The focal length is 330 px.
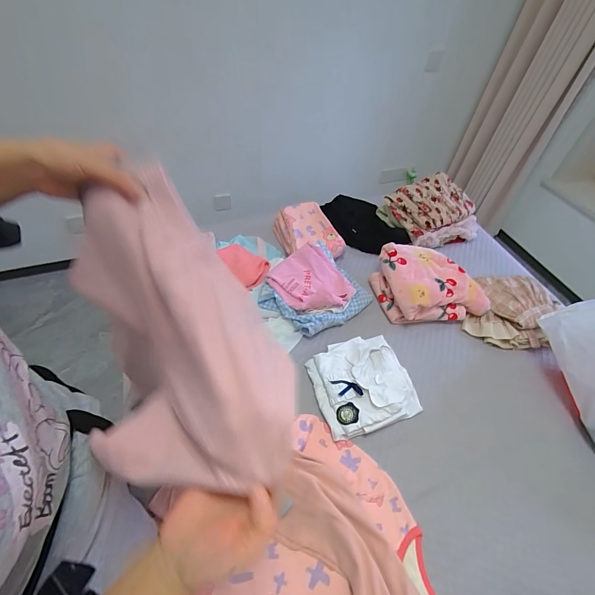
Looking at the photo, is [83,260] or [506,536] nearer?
[83,260]

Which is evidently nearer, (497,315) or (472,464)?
(472,464)

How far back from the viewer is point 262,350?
322 mm

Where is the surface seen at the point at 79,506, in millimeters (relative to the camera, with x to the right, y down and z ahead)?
(-231, 221, 371)

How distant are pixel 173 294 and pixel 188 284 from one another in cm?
1.7

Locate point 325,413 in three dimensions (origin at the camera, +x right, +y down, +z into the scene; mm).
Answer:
(74, 292, 847)

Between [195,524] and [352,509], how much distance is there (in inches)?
21.64

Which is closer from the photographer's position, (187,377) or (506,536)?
(187,377)

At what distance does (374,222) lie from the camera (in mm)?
1281

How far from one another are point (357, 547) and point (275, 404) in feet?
1.83

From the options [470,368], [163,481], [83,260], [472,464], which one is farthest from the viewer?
[470,368]

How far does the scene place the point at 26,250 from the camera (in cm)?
161.6

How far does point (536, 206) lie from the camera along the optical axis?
1.80 metres

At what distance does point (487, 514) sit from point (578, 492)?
9.58 inches

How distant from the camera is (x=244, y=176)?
66.72 inches

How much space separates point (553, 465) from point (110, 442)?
38.69 inches

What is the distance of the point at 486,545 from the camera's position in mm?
705

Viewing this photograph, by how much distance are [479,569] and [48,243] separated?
6.463 ft

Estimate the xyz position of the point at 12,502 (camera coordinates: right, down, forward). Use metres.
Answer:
(-0.174, 0.125, 0.215)

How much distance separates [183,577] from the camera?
0.26m

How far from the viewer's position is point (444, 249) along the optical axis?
128.4 centimetres

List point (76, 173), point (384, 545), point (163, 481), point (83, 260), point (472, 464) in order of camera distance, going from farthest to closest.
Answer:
point (472, 464), point (384, 545), point (83, 260), point (76, 173), point (163, 481)

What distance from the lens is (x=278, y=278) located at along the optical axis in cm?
102.4
